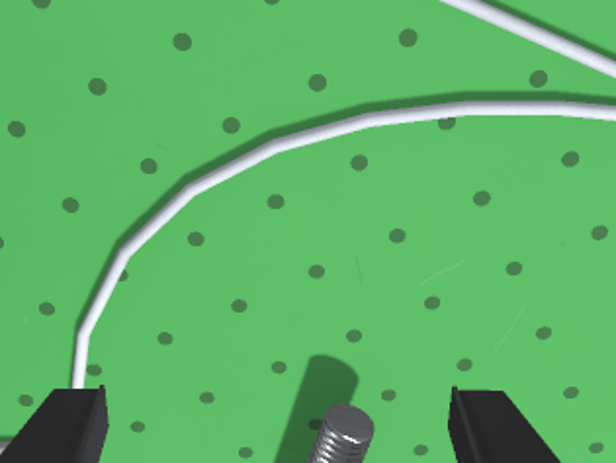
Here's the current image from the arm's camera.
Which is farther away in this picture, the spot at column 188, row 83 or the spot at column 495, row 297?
the spot at column 495, row 297
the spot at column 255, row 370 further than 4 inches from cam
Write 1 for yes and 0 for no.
1
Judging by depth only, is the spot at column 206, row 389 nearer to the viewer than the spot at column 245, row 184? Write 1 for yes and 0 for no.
0
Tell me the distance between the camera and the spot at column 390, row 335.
9.4 inches
